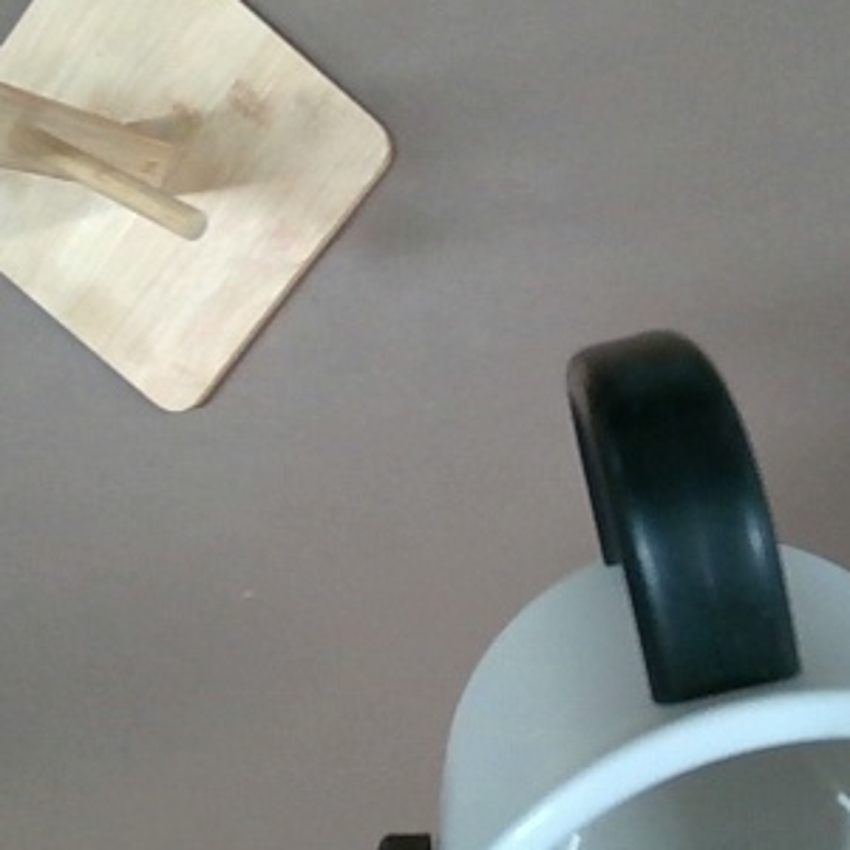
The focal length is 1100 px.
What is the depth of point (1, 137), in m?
0.34
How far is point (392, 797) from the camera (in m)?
0.54
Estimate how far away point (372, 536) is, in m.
0.51
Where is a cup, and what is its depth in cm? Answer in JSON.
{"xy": [709, 681], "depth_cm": 11.8}
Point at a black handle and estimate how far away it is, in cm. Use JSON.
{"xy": [664, 451], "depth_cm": 11.8}
